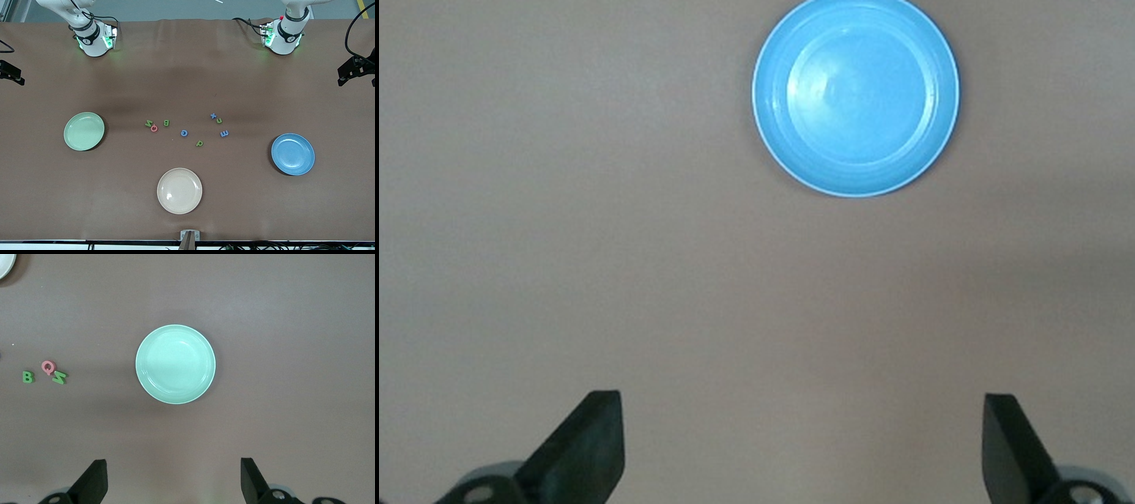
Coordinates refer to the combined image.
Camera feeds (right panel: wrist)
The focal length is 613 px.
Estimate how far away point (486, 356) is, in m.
0.669
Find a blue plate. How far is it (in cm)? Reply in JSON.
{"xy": [855, 92], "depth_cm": 60.9}
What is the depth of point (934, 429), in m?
0.654
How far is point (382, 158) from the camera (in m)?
0.647
